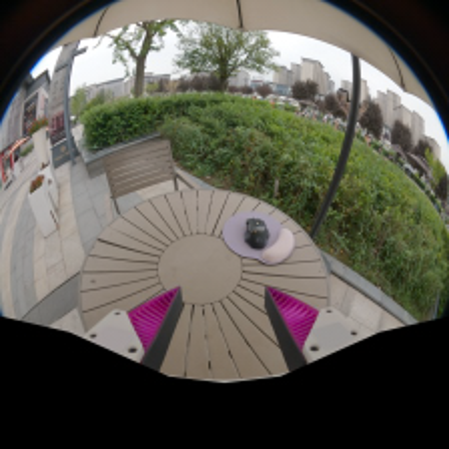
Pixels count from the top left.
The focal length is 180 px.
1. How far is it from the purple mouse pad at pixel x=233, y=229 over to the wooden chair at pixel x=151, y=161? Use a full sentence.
The distance of the purple mouse pad at pixel x=233, y=229 from the wooden chair at pixel x=151, y=161 is about 82.3 cm.
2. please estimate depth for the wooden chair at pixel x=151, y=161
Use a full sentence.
From the look of it, the wooden chair at pixel x=151, y=161 is 106.3 cm from the camera.
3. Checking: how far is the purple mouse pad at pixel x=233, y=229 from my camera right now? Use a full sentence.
The distance from the camera to the purple mouse pad at pixel x=233, y=229 comes out to 61.4 cm.
